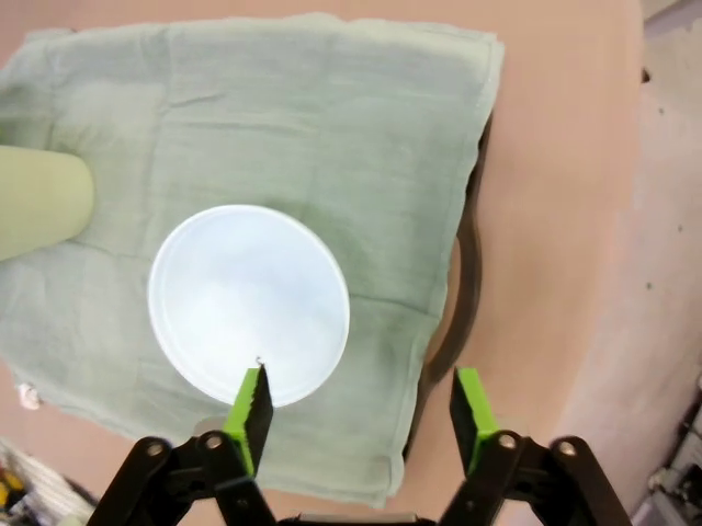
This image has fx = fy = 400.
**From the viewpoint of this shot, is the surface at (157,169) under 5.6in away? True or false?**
False.

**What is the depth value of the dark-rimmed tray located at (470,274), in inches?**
8.3

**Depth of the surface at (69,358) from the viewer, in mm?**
281

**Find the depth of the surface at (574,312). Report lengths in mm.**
246

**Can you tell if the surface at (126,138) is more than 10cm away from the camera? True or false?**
True.

